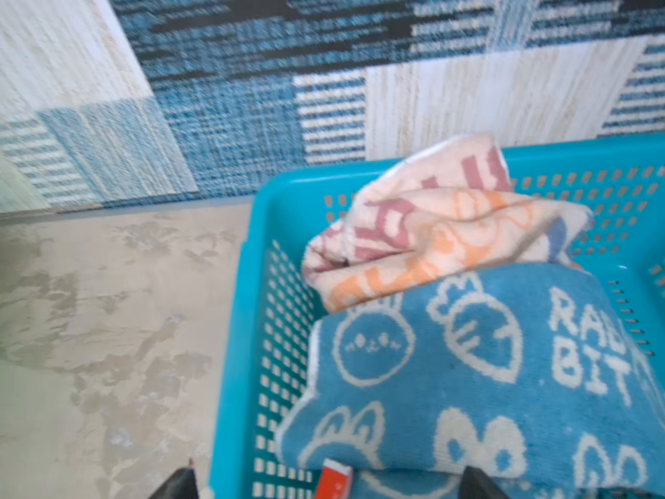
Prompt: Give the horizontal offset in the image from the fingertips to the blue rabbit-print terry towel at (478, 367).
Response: Right: 7.4cm

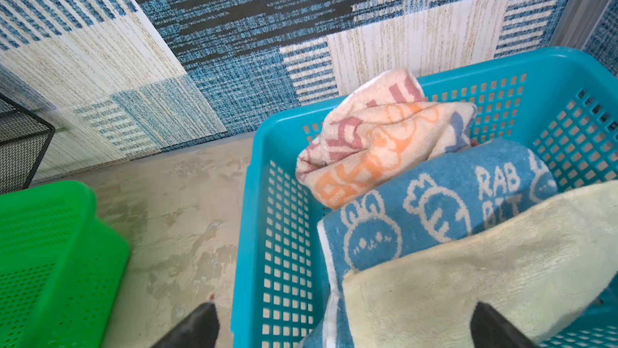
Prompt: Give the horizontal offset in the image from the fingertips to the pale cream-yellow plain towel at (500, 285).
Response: Right: 9.8cm

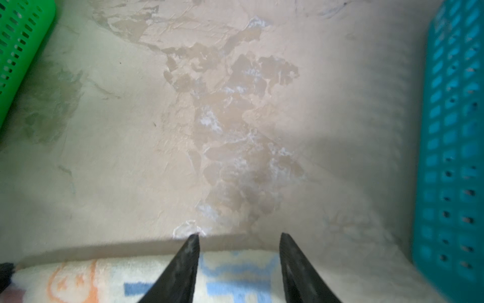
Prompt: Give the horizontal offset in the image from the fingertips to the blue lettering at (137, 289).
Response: Left: 7.6cm

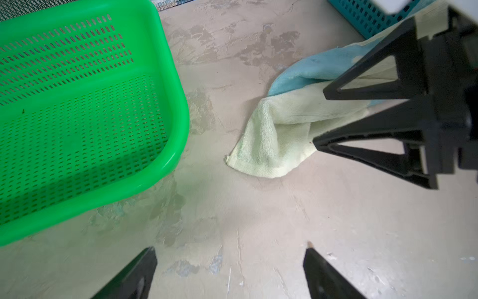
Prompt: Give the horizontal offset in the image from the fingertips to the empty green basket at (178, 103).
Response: Left: 4.7cm

